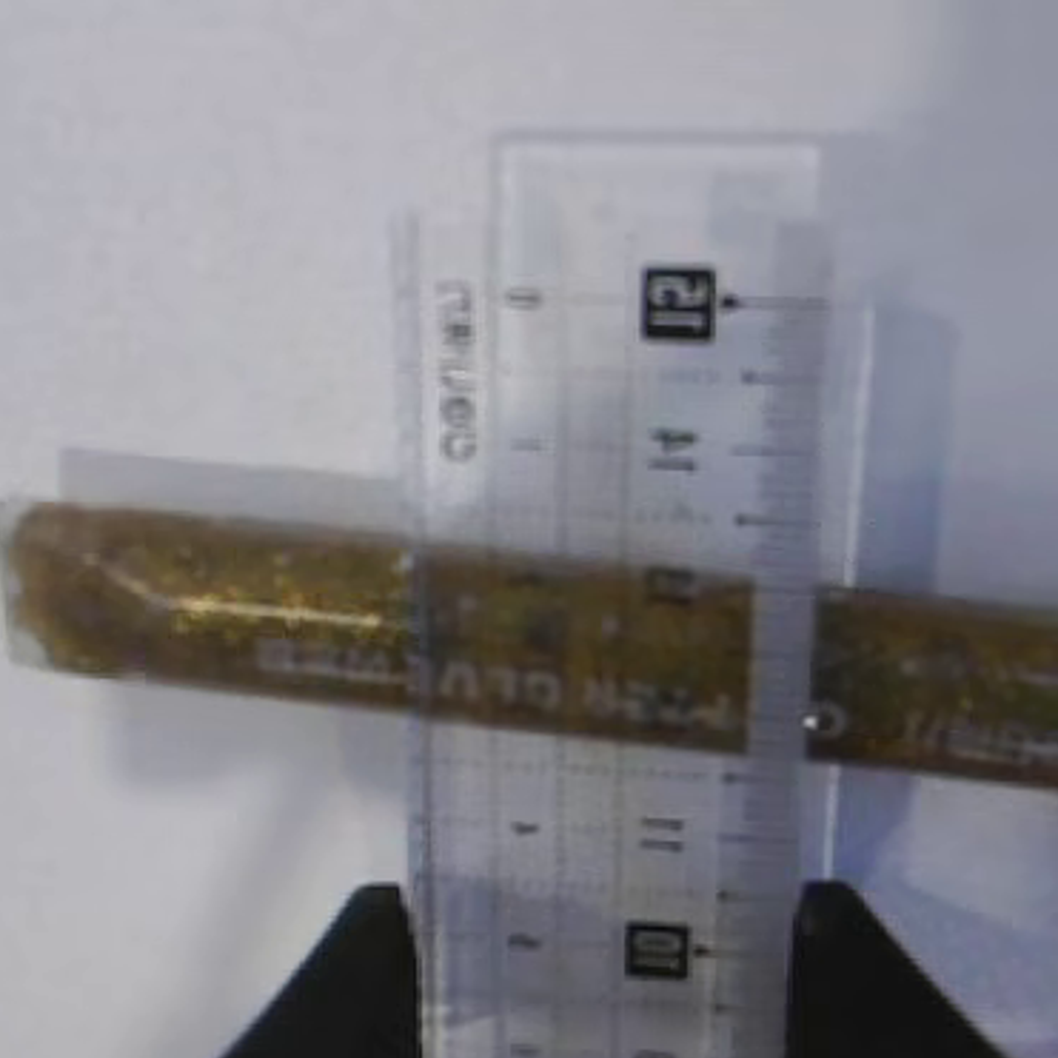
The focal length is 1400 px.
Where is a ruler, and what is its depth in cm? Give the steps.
Location: (617, 340)
Edge pixels: (414, 752), (799, 752)
Size in pixels = 799 - 414 = 385 px
Real size ≈ 2.9 cm
Distance = focal length · real size / size in pixels = 1400 · 2.9 / 385 = 10.5 cm
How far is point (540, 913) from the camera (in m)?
0.114
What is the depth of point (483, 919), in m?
0.114
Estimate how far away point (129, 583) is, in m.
0.105
